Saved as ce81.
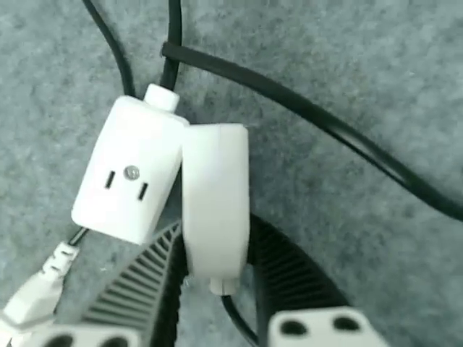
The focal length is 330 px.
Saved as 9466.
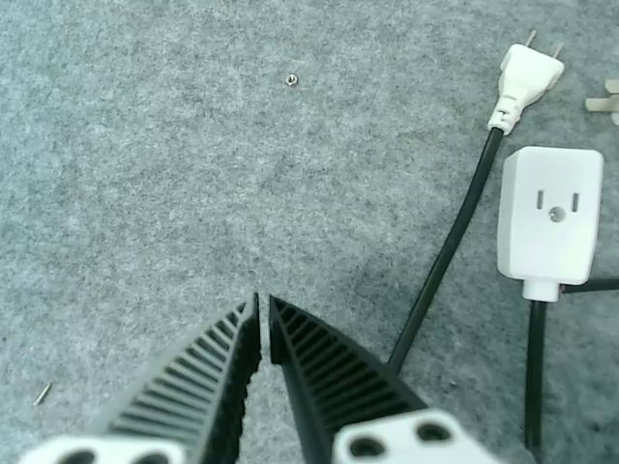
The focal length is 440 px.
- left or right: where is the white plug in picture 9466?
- right
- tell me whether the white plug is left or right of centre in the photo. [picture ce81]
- left
